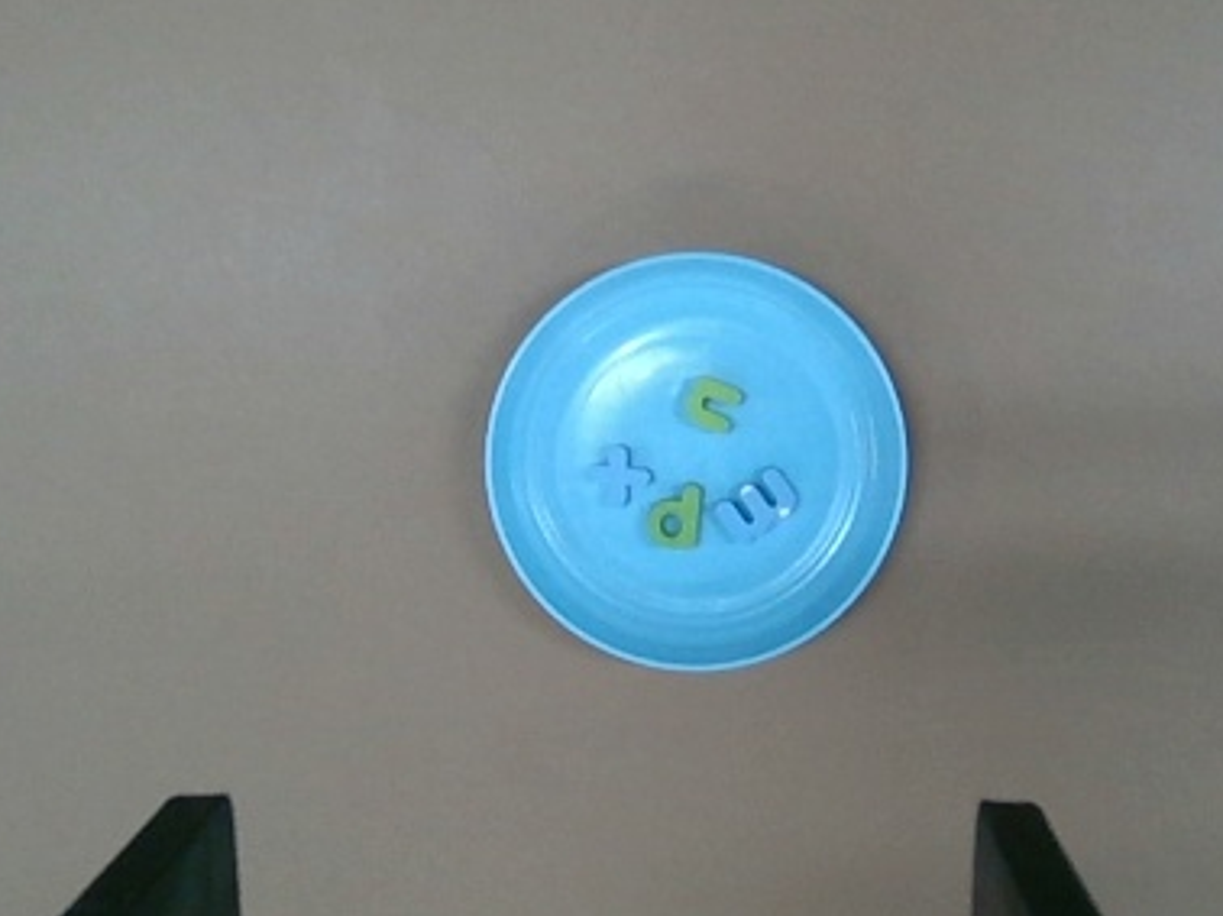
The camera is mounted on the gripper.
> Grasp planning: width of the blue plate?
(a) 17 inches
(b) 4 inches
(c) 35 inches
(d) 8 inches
d
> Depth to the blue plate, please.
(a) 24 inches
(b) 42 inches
a
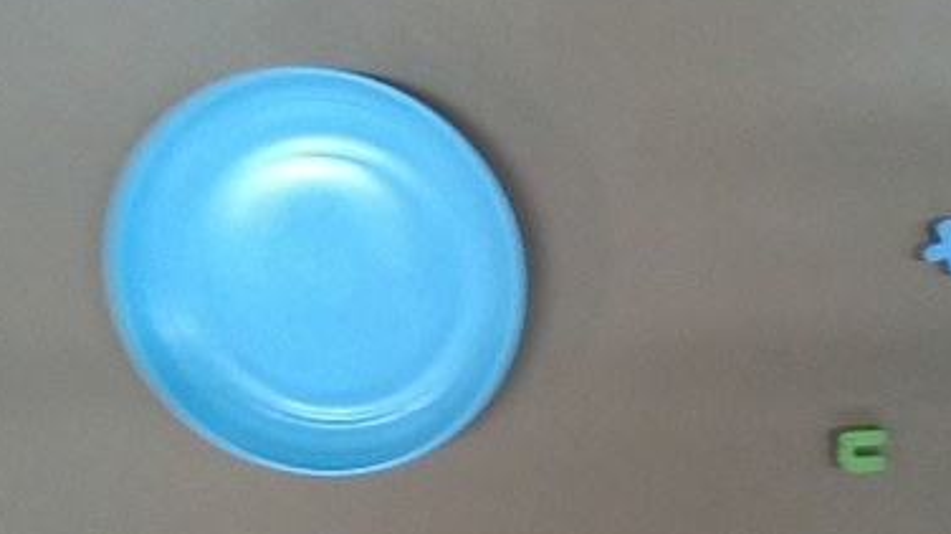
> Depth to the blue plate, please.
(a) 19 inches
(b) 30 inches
a
